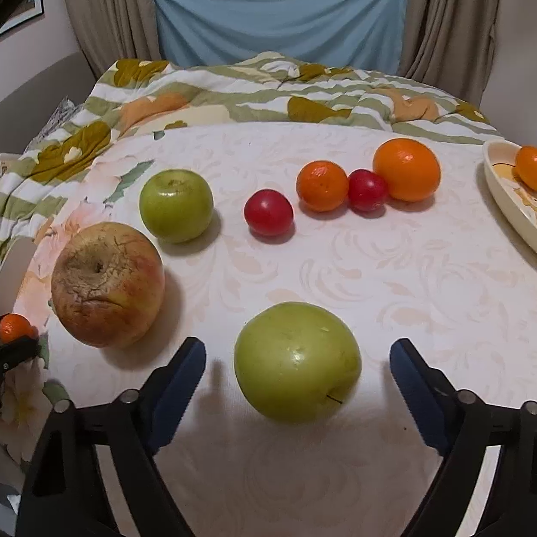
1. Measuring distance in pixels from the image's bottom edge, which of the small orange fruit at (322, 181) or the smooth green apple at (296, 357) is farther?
The small orange fruit
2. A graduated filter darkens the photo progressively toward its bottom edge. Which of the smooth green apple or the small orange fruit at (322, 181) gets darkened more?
The smooth green apple
